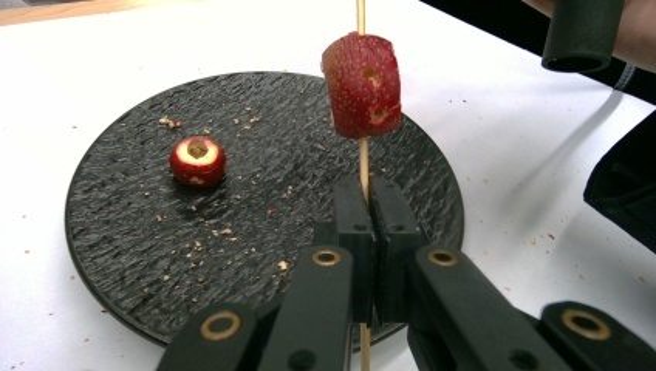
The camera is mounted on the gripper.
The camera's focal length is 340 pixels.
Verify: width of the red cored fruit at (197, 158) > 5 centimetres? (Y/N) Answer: N.
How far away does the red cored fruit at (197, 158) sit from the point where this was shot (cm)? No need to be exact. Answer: ~19 centimetres.
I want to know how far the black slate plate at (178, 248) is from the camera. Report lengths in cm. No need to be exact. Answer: ~16 centimetres.
